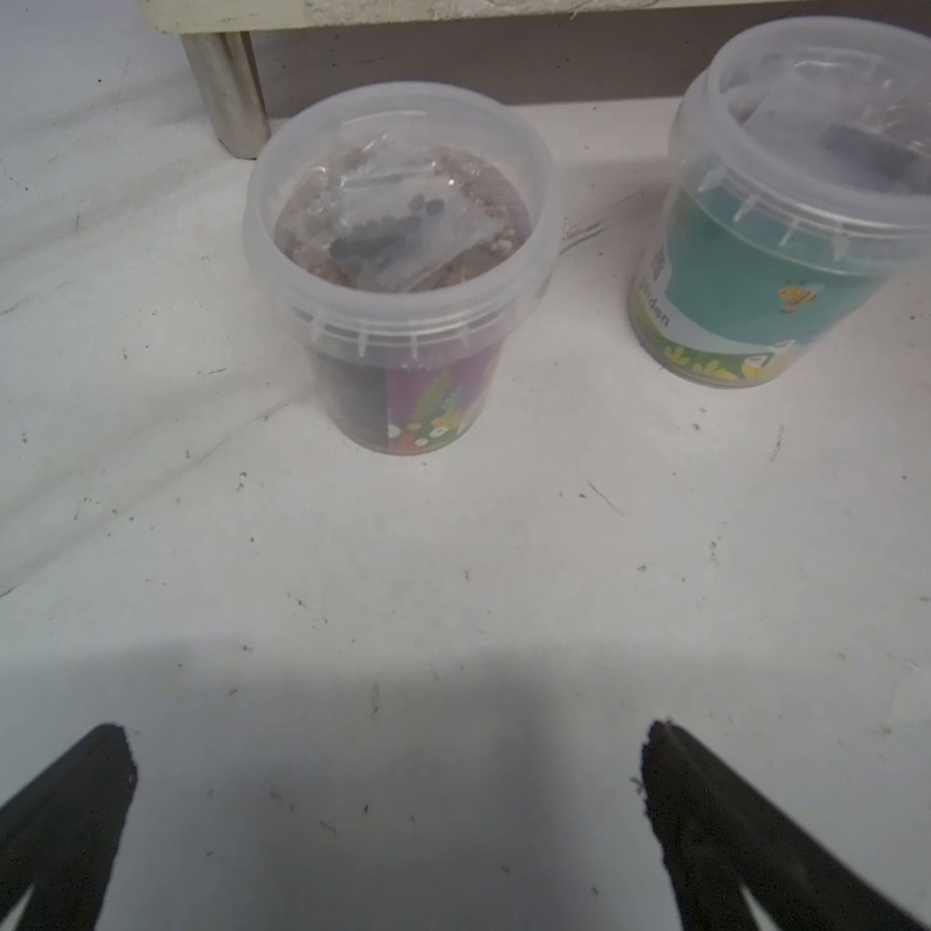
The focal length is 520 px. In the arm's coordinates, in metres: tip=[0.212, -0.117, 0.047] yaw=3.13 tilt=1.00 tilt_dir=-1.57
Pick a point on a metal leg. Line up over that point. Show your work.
Metal leg: pixel (221, 53)
Spot straight below the gripper: (395, 762)
Error right in the picture: about -0.058 m
Error up in the picture: about 0.197 m
Picture right, in the arm's axes = (cos(yaw), sin(yaw)) = (cos(3.13), sin(3.13)) = (-1.000, 0.012)
Picture up, in the arm's axes = (-sin(yaw), cos(yaw)) = (-0.012, -1.000)
Move = error right * picture right + error up * picture up = -0.058 * (-1.000, 0.012) + 0.197 * (-0.012, -1.000) = (0.056, -0.198) m
Goal = tip + move = (0.212, -0.117) + (0.056, -0.198) = (0.268, -0.315) m
Distance to move = sqrt(0.056^2 + (-0.198)^2) = 0.206 m
Lined up before moving (within 0.02 m)? 0.206 >= 0.02, so no
